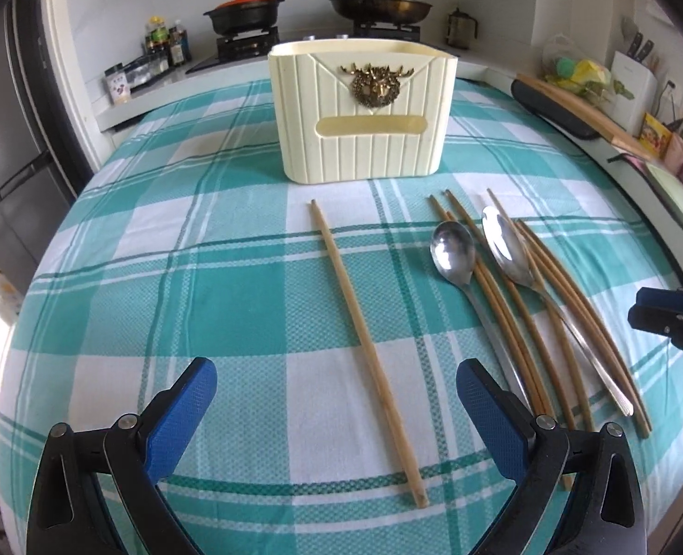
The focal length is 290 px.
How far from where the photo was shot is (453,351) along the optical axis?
159 mm

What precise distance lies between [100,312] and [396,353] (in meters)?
0.231

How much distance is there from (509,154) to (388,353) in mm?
330

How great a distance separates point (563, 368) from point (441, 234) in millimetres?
131

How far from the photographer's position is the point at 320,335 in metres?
0.169

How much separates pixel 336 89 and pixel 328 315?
0.169 metres

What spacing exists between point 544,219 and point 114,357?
396 mm

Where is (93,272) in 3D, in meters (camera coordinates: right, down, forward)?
(-0.239, -0.005, 0.200)

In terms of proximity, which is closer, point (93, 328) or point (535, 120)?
point (93, 328)

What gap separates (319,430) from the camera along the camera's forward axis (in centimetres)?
13.4

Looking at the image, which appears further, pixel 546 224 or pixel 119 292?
pixel 546 224

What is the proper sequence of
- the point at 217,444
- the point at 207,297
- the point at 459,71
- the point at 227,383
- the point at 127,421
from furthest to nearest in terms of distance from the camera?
the point at 459,71
the point at 207,297
the point at 227,383
the point at 217,444
the point at 127,421

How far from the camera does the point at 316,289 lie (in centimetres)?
18.9

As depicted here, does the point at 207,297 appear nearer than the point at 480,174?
Yes

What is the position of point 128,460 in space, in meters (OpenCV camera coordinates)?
(-0.053, 0.046, 0.046)

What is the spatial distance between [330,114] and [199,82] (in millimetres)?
519

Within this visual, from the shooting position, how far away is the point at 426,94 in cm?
19.7

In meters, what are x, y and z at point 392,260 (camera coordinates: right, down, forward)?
(0.036, -0.012, 0.203)

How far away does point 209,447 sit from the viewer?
0.408 ft

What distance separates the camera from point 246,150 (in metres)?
0.312

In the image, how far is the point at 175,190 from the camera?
268 mm

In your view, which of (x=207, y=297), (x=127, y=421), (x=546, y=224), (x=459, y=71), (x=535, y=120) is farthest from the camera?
(x=459, y=71)

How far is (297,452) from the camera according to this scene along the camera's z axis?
126 millimetres
